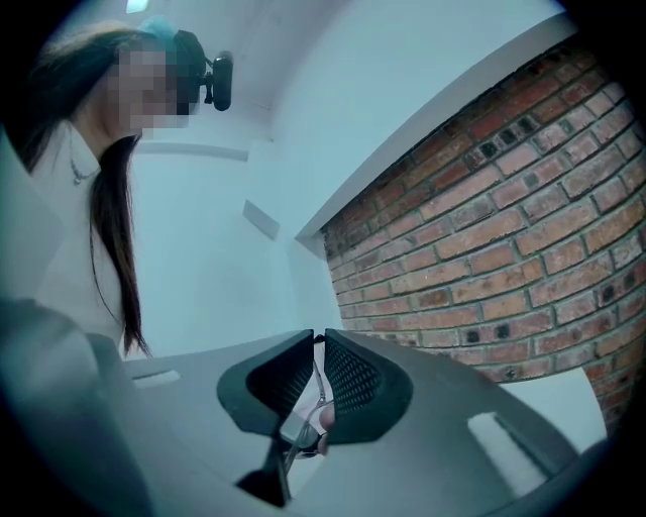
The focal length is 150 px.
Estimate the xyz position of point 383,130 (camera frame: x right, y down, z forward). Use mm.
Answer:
(154, -326, 314)

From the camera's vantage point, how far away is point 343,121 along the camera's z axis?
415mm

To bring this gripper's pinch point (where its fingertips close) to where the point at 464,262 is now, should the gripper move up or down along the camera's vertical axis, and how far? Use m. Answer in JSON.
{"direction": "up", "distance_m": 0.039}

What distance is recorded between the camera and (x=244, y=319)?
0.558m

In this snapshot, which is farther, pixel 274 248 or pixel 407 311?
pixel 274 248

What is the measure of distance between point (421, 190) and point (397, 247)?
7.60 inches

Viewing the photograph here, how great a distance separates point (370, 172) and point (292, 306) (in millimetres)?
609

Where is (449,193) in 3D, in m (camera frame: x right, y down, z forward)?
(0.338, -0.169, 0.322)

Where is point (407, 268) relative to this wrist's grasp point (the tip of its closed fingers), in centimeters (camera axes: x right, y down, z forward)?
(26.4, -1.7, 32.7)

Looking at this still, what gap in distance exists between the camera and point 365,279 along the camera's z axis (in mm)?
570

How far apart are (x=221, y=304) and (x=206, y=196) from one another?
21.95 inches

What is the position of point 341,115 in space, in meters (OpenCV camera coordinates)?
(0.063, -0.493, 0.419)

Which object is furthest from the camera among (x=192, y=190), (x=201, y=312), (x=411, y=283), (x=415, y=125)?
(x=192, y=190)

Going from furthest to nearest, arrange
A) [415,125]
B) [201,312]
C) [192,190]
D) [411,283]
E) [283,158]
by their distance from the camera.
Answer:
1. [283,158]
2. [192,190]
3. [201,312]
4. [411,283]
5. [415,125]

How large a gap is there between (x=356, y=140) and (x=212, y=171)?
32.66 inches

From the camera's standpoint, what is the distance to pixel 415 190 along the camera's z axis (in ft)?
1.321

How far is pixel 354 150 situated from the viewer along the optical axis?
39.4cm

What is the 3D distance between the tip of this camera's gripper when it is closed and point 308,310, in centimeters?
59.3

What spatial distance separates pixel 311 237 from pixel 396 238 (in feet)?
1.440

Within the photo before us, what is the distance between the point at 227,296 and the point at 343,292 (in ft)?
1.653

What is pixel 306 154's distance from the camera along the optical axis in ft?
1.992

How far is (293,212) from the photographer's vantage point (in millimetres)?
715

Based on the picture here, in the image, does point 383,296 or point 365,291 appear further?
point 365,291

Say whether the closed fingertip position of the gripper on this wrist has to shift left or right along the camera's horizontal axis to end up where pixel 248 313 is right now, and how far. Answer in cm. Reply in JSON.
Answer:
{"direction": "left", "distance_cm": 30.2}

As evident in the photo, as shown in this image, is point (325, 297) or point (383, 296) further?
point (325, 297)

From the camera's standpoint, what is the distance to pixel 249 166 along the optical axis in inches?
31.49

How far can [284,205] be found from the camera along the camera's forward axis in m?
0.788
